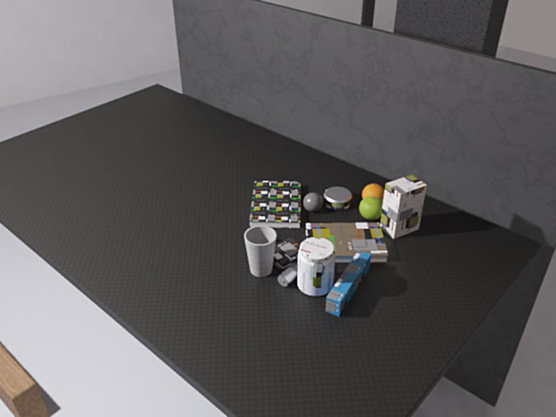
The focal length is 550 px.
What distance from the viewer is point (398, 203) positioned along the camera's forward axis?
57.35 inches

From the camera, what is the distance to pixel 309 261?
4.206ft

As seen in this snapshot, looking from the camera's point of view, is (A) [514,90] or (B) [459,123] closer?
(A) [514,90]

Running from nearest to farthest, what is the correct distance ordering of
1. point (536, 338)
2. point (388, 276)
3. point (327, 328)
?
point (327, 328), point (388, 276), point (536, 338)

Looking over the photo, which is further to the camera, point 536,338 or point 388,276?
point 536,338

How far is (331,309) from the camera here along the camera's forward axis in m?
1.287

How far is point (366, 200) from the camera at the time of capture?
1.571 meters

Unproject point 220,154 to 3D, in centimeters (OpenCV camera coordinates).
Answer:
(-20.1, -19.0, 191.3)

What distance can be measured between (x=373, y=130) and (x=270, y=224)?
1.929 ft

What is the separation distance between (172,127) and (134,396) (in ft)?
3.493

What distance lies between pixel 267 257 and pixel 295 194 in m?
0.362

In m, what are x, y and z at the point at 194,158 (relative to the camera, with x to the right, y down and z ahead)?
(-0.290, -0.173, 1.890)

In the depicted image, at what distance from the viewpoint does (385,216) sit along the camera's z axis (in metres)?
1.525

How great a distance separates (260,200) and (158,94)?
0.943 meters

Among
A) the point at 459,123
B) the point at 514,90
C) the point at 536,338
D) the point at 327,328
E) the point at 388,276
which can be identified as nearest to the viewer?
the point at 327,328

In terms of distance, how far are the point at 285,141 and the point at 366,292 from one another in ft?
2.638

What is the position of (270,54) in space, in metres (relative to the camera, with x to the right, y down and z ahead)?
(-0.027, -0.587, 2.078)

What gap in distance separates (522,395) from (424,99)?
1.261m

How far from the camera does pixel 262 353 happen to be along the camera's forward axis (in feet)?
3.936

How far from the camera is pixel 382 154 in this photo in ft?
6.325

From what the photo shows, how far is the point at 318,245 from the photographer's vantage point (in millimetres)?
1311

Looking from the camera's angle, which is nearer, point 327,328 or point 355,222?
point 327,328

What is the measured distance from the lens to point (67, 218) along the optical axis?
1609 millimetres
